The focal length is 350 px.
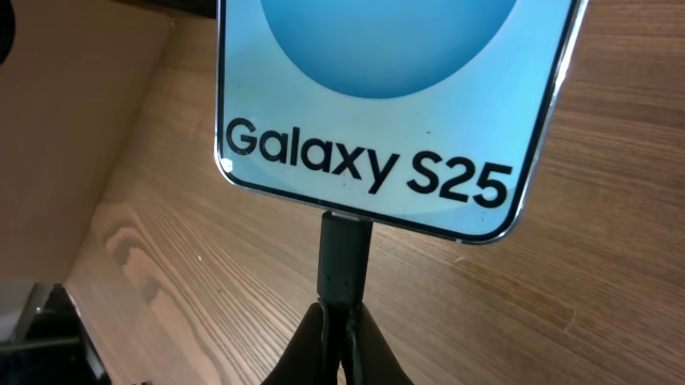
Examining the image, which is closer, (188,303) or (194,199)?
(188,303)

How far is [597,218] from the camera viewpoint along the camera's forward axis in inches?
9.74

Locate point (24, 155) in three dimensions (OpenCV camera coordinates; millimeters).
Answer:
(-559, -64, 610)

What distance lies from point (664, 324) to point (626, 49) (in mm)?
199

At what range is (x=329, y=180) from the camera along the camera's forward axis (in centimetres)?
7.1

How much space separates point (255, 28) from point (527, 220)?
0.27 m

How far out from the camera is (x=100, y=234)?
0.69 meters

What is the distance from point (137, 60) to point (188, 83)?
0.15 metres

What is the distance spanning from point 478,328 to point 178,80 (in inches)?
25.69

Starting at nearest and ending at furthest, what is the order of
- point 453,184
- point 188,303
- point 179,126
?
point 453,184 < point 188,303 < point 179,126

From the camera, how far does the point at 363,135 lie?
0.07 meters

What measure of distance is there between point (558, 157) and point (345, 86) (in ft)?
0.88

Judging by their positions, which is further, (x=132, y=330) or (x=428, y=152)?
(x=132, y=330)

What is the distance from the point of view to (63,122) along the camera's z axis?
24.91 inches

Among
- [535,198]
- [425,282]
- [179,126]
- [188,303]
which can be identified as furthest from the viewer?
[179,126]

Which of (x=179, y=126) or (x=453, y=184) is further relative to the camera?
(x=179, y=126)

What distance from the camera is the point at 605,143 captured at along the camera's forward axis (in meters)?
0.26

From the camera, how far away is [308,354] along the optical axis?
0.211 feet

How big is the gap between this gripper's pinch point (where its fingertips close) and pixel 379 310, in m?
0.24

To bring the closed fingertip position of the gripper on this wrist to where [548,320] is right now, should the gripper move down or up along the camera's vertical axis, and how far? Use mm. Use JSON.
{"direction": "down", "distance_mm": 59}

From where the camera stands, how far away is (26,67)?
0.57m

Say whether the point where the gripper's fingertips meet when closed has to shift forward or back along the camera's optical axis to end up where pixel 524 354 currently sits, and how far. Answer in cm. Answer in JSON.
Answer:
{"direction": "forward", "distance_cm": 15.7}

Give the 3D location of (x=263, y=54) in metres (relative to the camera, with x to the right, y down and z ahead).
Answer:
(-0.015, -0.028, 0.070)

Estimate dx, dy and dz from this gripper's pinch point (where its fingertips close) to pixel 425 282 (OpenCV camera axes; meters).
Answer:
(0.076, 0.046, 0.210)

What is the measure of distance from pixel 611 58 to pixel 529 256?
0.550 feet

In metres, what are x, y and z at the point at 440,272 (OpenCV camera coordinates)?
(0.088, 0.070, 0.300)

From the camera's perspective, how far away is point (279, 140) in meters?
0.07
